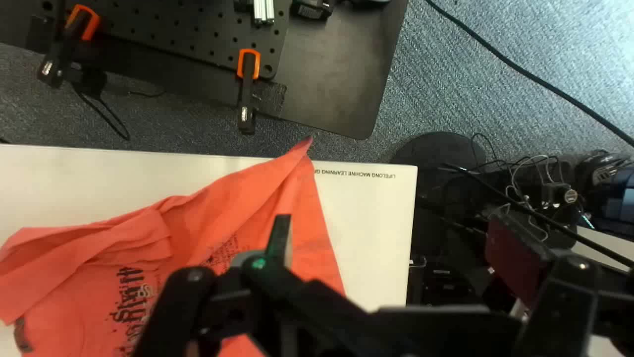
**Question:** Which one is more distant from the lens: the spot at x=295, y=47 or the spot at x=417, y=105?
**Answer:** the spot at x=417, y=105

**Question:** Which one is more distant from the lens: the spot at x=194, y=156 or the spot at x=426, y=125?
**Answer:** the spot at x=426, y=125

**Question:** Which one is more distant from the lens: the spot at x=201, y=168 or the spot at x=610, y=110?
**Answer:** the spot at x=610, y=110

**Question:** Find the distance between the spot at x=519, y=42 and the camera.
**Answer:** 1.45 meters

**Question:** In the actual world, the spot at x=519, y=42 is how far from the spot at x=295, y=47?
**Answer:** 1.27 meters

